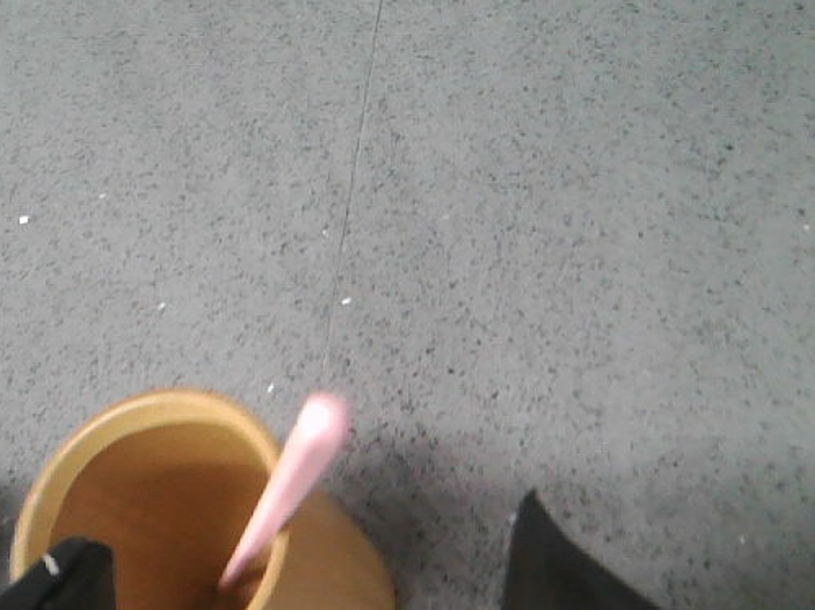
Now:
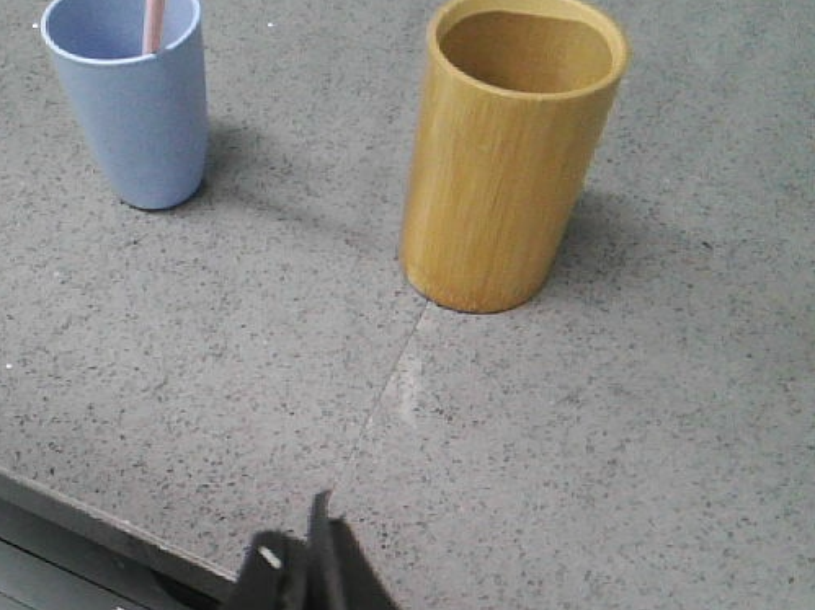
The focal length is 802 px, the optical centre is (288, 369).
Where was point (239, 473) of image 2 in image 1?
out of view
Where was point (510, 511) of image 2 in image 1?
out of view
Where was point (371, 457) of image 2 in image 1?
out of view
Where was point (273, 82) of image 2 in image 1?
[33, 389]
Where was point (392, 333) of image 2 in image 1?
out of view
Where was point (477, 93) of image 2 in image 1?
out of view
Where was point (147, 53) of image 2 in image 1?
out of view
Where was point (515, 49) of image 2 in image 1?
[191, 451]
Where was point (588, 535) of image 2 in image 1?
out of view
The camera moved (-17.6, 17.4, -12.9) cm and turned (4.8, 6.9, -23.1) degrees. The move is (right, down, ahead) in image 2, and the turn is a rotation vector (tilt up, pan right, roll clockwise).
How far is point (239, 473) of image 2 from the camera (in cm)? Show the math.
Same point in image 1: out of view, so can't triangulate
Estimated depth ≈ 37.0 cm
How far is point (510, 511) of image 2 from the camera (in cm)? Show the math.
Same point in image 1: out of view, so can't triangulate
Estimated depth ≈ 35.5 cm
